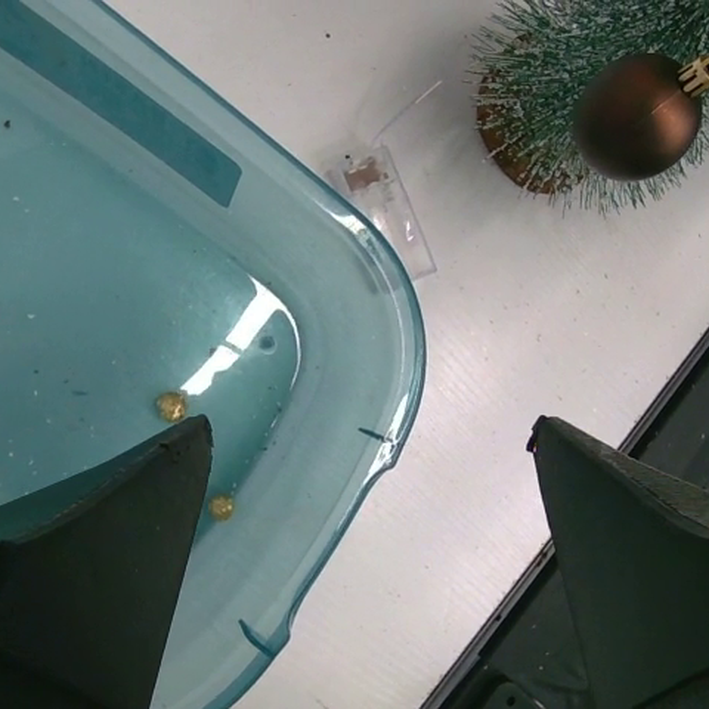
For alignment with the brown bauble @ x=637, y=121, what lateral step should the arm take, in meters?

right 0.098

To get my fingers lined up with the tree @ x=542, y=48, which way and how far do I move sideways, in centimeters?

right 8.3

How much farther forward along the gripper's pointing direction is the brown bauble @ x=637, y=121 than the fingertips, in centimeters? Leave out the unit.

12.3

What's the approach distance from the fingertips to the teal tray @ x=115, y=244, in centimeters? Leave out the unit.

14.8

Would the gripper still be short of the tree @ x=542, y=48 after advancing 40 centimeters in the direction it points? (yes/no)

no

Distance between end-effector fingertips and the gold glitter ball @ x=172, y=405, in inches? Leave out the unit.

7.1

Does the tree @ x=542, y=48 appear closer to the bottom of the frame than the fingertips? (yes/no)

no

